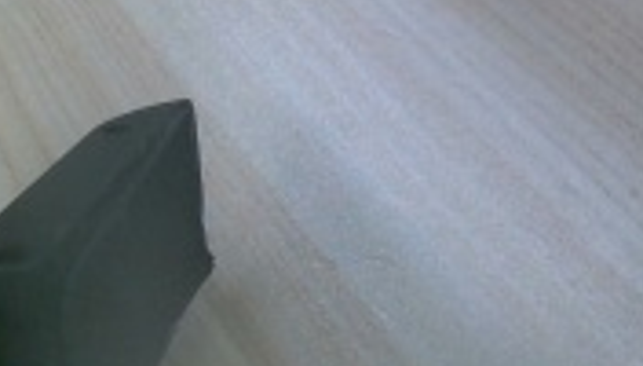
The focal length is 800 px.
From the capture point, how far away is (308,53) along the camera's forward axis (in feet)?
0.41

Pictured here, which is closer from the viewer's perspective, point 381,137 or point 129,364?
point 129,364

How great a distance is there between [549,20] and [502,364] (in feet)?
0.17

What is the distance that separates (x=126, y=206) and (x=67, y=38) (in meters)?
0.07

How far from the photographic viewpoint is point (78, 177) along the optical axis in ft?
0.27

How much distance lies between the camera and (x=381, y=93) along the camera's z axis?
0.12m

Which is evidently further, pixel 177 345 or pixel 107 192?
pixel 177 345

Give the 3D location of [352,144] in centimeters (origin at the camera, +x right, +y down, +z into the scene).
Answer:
(0.5, -0.6, 11.8)

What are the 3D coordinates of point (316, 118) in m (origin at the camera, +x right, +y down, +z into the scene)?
(0.000, -0.010, 0.121)

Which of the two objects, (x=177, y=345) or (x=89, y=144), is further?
(x=177, y=345)

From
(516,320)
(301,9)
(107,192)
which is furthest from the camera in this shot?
(301,9)

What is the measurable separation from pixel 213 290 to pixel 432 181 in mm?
34

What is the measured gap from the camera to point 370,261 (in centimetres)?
11.0

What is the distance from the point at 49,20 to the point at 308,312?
70 mm

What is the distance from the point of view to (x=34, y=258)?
0.221 ft

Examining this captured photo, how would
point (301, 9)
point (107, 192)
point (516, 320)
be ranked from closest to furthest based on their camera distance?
point (107, 192) → point (516, 320) → point (301, 9)

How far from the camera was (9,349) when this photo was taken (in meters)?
0.07

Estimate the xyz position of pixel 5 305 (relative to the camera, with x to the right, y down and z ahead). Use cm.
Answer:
(-2.4, 0.9, 6.7)

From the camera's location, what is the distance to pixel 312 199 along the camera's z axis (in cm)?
11.6

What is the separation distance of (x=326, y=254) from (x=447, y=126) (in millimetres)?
25

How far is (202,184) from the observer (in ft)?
0.39

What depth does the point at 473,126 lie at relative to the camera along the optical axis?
0.12 meters

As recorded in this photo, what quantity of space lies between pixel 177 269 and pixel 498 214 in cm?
4.3
